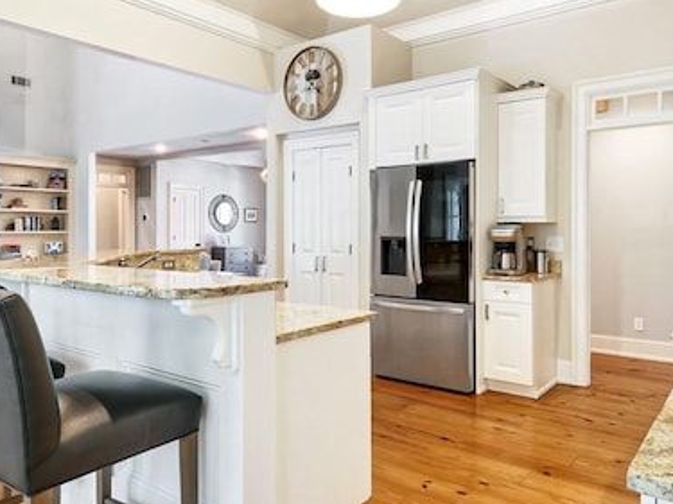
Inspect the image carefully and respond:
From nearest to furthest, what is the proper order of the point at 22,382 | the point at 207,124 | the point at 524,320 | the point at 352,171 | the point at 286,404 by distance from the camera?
the point at 22,382, the point at 286,404, the point at 524,320, the point at 352,171, the point at 207,124

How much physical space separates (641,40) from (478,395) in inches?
112

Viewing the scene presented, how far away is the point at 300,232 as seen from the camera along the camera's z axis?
5089 millimetres

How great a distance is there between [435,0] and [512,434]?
355cm

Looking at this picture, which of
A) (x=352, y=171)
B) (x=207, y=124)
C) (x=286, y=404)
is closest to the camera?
(x=286, y=404)

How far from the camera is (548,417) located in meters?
3.62

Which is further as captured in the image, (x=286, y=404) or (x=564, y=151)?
(x=564, y=151)

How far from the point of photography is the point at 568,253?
4.29 metres

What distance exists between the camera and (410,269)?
13.8 feet

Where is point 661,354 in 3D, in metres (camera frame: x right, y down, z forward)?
(3.01, 0.94, 5.11)

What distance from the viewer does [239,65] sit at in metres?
4.81

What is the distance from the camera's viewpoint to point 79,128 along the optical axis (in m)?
8.83

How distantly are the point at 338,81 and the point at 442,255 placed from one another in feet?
5.83

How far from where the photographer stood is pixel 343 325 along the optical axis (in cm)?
202

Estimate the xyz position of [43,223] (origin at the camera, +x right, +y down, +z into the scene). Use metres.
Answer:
(-4.82, -0.48, 8.97)

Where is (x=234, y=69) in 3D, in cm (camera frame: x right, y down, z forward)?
(-90, -161, 476)

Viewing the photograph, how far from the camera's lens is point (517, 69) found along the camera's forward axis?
175 inches

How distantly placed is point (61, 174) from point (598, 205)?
26.4 feet

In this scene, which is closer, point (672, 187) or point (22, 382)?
point (22, 382)

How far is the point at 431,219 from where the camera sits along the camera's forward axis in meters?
4.13

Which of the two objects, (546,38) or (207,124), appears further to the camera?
(207,124)

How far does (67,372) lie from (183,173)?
884cm

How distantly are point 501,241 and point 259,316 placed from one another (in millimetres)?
2919
